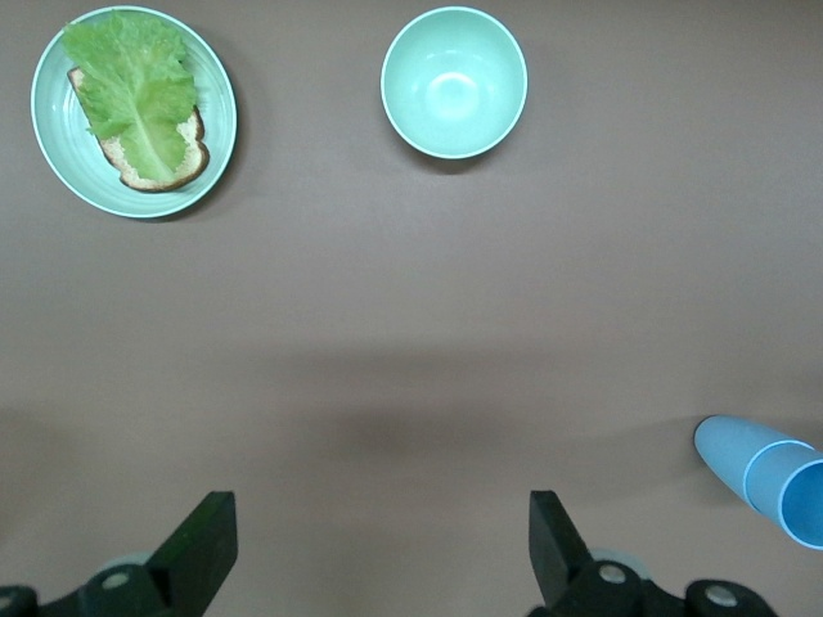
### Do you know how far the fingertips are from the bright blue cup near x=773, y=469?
About 43.3 centimetres from the bright blue cup near x=773, y=469.

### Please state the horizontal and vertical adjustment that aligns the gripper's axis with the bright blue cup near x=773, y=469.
The in-plane displacement from the gripper axis to the bright blue cup near x=773, y=469 amounts to 32.7 centimetres to the right and 9.9 centimetres down.

